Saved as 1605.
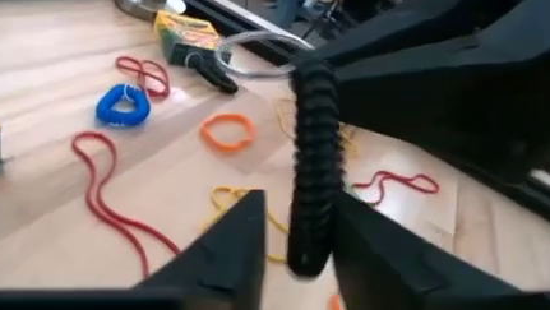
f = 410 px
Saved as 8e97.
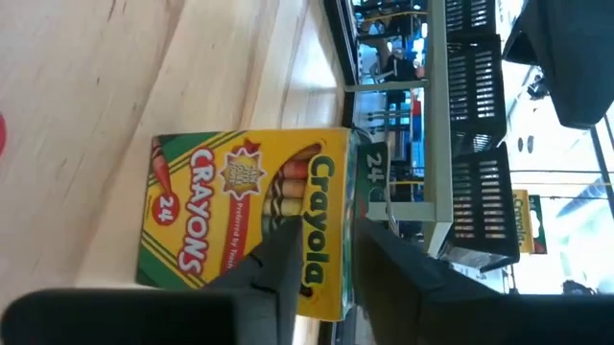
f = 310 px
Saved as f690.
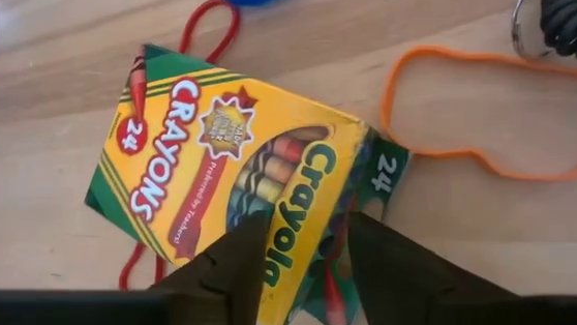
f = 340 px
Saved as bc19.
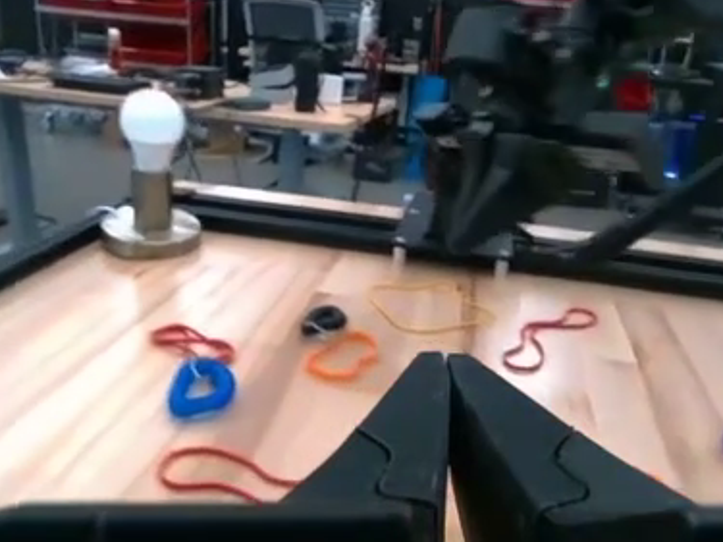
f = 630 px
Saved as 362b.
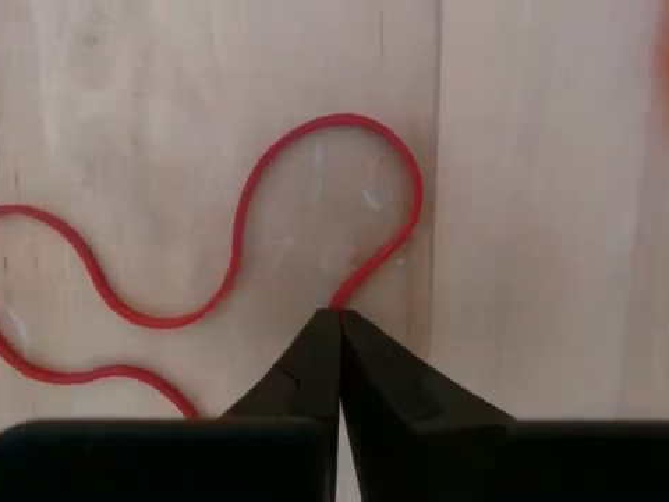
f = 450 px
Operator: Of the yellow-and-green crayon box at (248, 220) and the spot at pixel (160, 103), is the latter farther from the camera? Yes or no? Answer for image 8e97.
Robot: Yes
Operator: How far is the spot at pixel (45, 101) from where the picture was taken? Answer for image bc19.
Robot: Roughly 203.4 cm from the viewpoint.
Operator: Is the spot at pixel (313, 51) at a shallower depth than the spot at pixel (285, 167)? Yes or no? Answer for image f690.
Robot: No
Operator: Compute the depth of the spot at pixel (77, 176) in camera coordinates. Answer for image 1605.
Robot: Estimated at 27.2 cm.
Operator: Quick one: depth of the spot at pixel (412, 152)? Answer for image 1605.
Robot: About 52.6 cm.
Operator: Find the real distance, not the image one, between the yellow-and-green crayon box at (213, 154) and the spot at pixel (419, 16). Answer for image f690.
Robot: ~8.8 cm
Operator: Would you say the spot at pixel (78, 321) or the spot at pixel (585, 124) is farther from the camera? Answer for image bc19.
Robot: The spot at pixel (78, 321) lies farther out.
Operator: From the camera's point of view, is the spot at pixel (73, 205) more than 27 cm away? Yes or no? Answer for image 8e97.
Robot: No
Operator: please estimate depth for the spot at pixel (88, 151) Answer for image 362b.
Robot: I'd say 9.9 cm.
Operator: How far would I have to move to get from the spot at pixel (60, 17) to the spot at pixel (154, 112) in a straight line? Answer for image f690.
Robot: It's about 13.7 cm.
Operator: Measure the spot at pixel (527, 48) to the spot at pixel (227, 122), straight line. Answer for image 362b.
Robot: 6.6 cm
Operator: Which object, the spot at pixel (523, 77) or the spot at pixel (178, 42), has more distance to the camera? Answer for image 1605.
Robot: The more distant is the spot at pixel (178, 42).
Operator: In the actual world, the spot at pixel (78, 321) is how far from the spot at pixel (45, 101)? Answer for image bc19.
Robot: Just about 182.1 cm.
